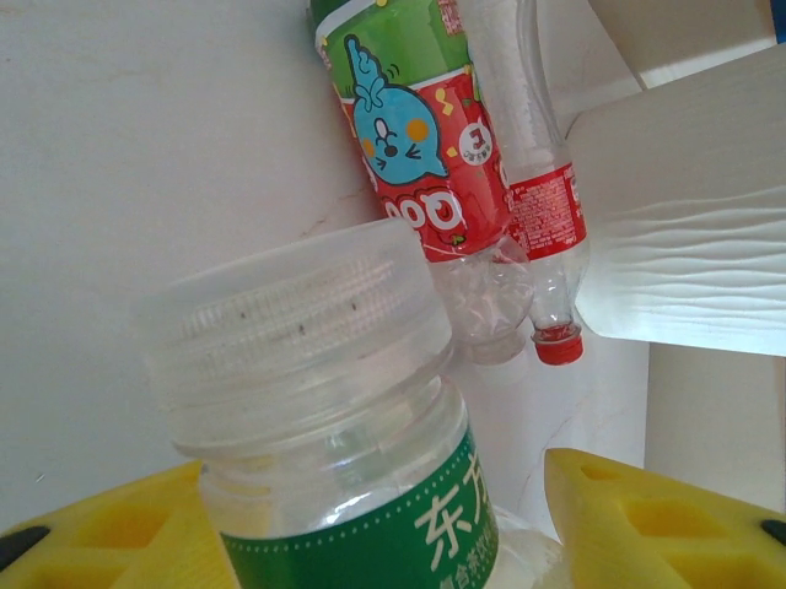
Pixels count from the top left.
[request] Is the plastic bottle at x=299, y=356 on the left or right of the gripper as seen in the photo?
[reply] left
